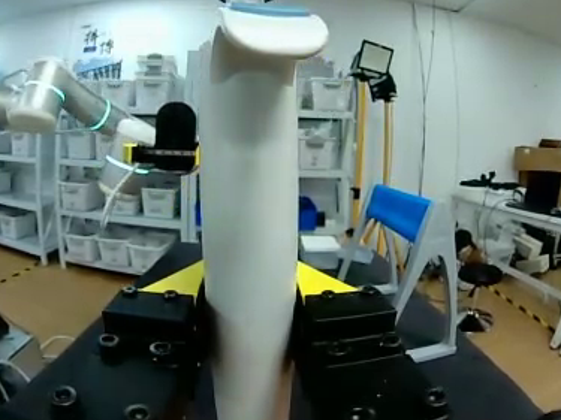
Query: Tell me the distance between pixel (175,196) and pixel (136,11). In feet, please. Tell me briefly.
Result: Taking depth into account, pixel (175,196) and pixel (136,11) are 6.2 ft apart.
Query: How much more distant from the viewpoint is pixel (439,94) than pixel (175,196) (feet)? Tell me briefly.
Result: Depth-wise, pixel (439,94) exceeds pixel (175,196) by 1.2 ft.
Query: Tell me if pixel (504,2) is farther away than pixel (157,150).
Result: Yep.
